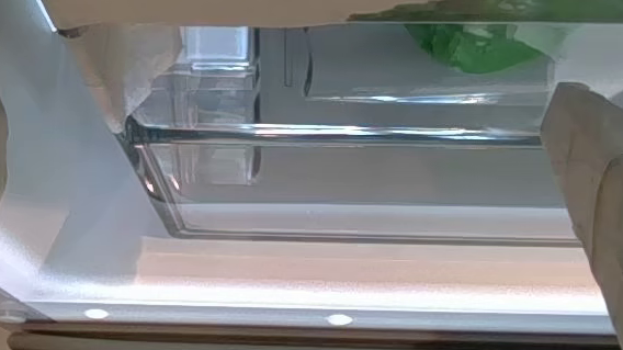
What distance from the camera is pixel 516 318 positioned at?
0.921 ft

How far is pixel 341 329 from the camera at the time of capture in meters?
0.28

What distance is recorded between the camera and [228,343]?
10.94 inches

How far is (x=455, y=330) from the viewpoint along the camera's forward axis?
280mm
